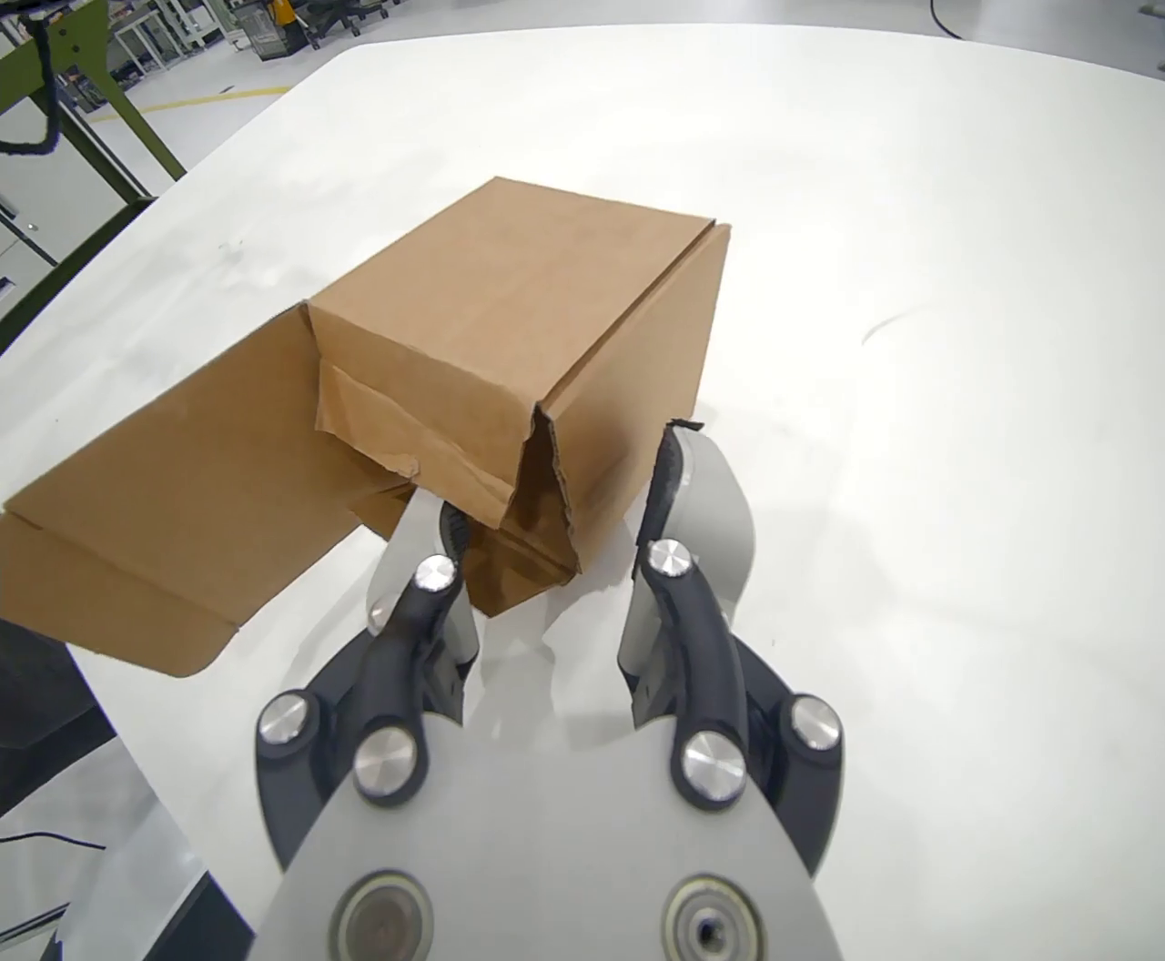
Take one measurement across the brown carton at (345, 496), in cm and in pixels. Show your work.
Physical size ≈ 19.2 cm
Endpoints: (100, 651), (724, 257)
Size in the image = sqrt((724 - 100)^2 + (651 - 257)^2) = 738 px
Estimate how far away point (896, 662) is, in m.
0.123
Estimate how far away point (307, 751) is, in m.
0.060
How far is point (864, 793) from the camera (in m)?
0.111
